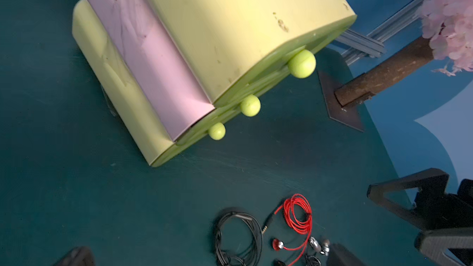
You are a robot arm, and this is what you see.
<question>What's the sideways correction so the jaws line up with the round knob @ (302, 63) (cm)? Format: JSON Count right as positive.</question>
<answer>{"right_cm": 8.2}</answer>
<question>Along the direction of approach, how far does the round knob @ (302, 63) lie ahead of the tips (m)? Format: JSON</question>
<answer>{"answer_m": 0.143}</answer>
